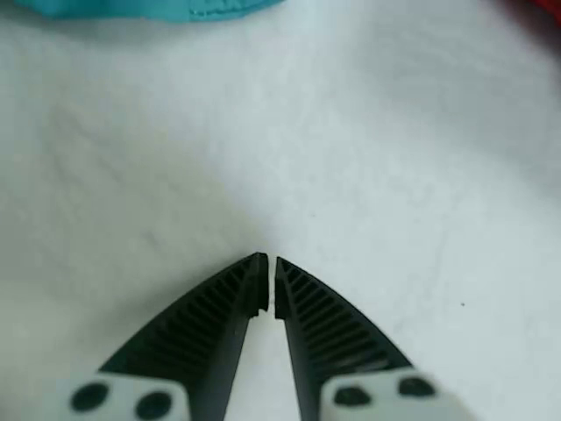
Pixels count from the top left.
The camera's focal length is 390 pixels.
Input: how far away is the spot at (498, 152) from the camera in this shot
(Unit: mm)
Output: 140
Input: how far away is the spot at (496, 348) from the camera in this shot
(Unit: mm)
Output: 144
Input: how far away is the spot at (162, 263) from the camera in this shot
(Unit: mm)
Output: 124
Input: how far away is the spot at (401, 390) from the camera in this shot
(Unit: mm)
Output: 73
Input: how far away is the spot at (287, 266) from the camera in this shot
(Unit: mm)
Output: 121
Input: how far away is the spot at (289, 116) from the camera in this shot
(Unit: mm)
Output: 128
